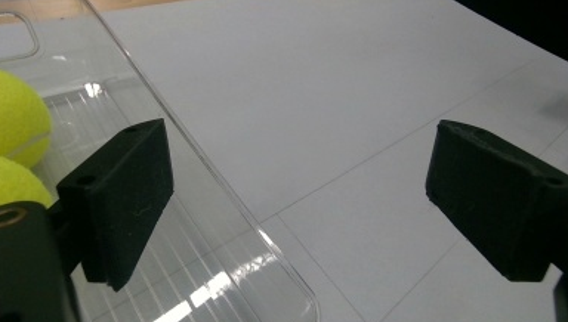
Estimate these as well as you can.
Q: distance between pixel column 502, row 96 and pixel column 481, row 231, in millimetres? Number only.

396

Let me know the depth of pixel column 406, row 220. Report lengths in millimetres. Number only.

242

If I drew a straight line from pixel column 148, row 268 to pixel column 255, row 11, how long would it be, in millimetres? Number only.

343

Pixel column 255, row 11 — depth, in millimetres? Number only.

409

